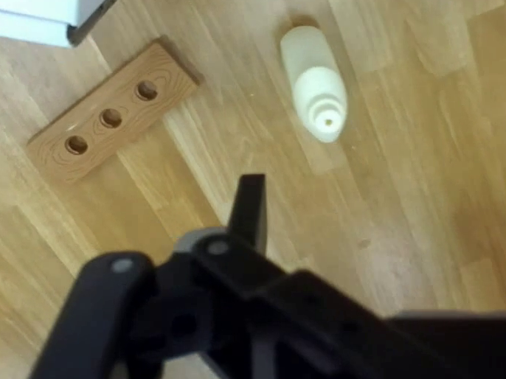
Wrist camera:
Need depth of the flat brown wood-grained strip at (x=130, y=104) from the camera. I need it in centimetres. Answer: I'd say 34.1cm.
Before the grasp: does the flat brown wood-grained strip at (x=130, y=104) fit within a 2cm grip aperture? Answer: no
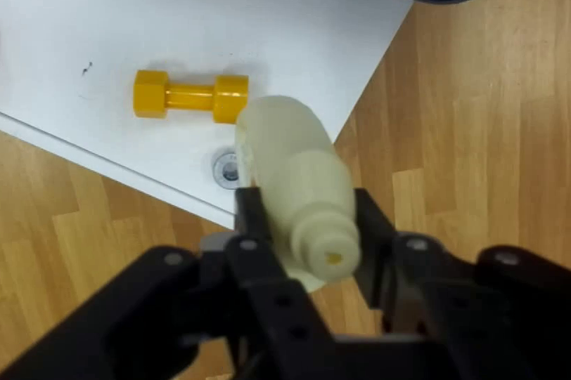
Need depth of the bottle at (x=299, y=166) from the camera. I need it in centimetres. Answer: I'd say 15.1cm.
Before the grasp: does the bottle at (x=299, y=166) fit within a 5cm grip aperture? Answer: yes
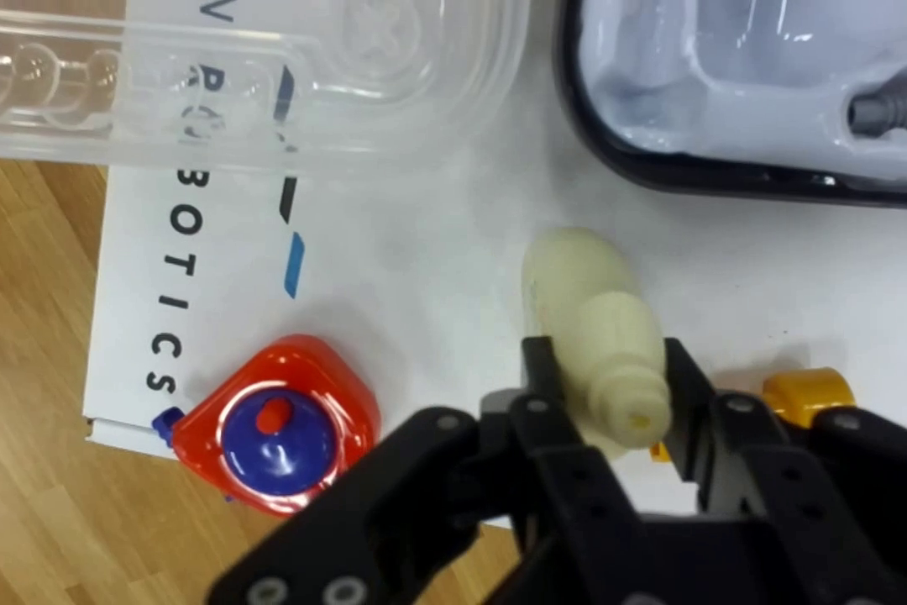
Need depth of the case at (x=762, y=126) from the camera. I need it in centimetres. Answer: I'd say 15.3cm.
